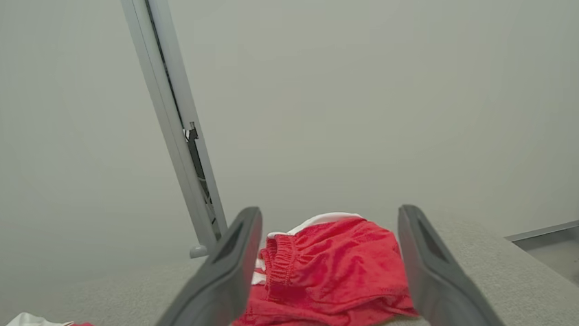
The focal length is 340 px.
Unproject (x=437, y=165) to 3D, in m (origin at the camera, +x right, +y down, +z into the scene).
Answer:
(0.347, 0.006, 0.769)

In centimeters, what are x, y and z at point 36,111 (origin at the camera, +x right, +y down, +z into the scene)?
(-44.7, -9.1, 64.2)

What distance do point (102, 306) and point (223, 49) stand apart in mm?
458

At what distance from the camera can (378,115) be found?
0.717m

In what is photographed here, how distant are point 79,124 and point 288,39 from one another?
41.5 cm

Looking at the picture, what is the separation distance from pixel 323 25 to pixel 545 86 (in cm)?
54.7

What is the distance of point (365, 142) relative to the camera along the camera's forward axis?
734 mm

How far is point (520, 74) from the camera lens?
0.720 m

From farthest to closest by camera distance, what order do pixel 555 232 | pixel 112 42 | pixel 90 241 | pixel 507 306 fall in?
1. pixel 555 232
2. pixel 90 241
3. pixel 112 42
4. pixel 507 306

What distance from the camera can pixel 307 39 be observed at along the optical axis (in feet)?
2.162

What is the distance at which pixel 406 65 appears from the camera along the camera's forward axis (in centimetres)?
69.1

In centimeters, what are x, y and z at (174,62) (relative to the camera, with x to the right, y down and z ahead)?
(-21.0, -18.5, 65.2)

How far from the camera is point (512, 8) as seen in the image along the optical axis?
674 mm

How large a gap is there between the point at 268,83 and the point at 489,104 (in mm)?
501

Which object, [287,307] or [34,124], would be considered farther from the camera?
[34,124]

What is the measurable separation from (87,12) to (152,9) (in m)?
0.104

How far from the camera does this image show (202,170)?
72.5 cm

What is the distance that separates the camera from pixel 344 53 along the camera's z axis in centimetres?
67.3

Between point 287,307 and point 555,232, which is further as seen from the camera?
point 555,232

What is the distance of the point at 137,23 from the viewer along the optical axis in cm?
62.0

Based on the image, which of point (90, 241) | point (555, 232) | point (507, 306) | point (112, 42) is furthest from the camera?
point (555, 232)

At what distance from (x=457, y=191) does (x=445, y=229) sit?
0.424 m

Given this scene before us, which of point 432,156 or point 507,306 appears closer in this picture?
point 507,306
